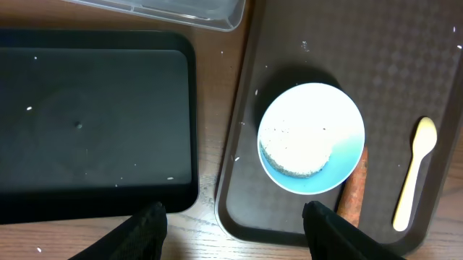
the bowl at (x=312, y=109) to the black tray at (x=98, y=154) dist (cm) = 25.6
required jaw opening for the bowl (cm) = 11.6
